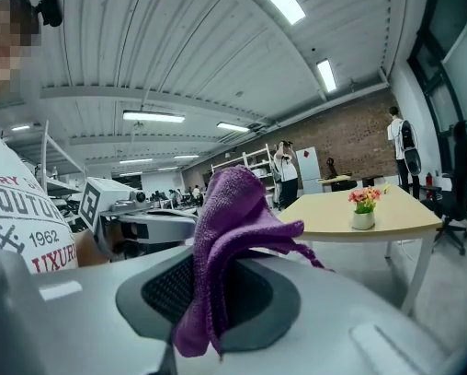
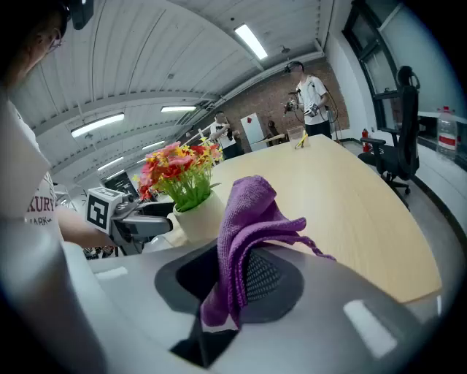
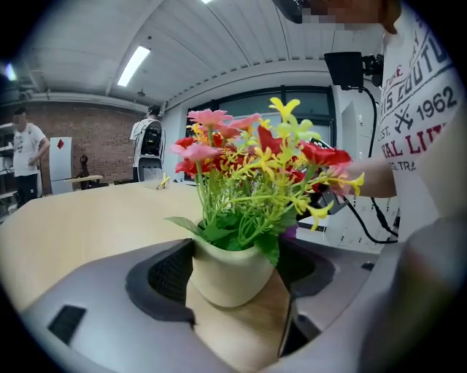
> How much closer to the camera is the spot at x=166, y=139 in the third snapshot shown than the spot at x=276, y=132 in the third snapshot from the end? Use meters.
1.70 m
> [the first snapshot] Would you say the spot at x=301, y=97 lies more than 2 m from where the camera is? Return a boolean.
true
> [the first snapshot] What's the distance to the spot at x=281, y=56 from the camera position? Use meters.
~1.80 m
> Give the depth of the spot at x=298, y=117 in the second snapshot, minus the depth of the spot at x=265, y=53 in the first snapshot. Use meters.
1.09 m
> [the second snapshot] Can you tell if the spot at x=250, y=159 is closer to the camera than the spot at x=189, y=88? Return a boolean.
true
